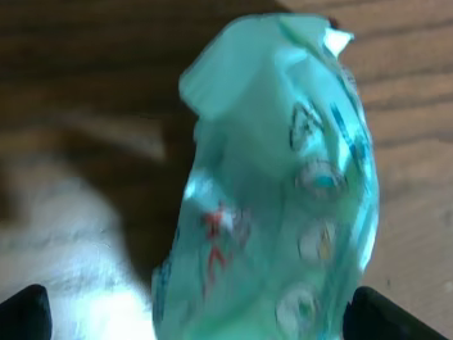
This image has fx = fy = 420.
[request] Estimate how far from the lens the teal packet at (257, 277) is. I need it in cm.
[reply] 10.1
[request] Is the teal packet leftward or rightward of the gripper?
[reply] right
[request] How far above or below the gripper's pointing line does the teal packet sit in the in-hand camera (cm)?
[reply] 0.3 up
